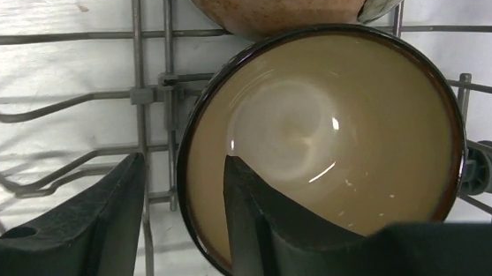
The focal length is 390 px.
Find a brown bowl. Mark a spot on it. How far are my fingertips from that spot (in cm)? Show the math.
Where the fingertips would meet: at (182, 160), depth ≈ 14.9 cm
Brown bowl: at (327, 104), depth ≈ 18.4 cm
Forward = object depth - fingertip depth = 18.4 - 14.9 = 3.5 cm
Right of the fingertips ≈ 6.8 cm
Down from the fingertips ≈ -2.2 cm
Straight-line distance = sqrt(forward^2 + right^2 + down^2) = sqrt(3.5^2 + 6.8^2 + (-2.2)^2) = 8.0 cm
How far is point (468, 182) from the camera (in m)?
0.208
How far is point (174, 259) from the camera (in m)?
0.219
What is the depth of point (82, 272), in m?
0.062
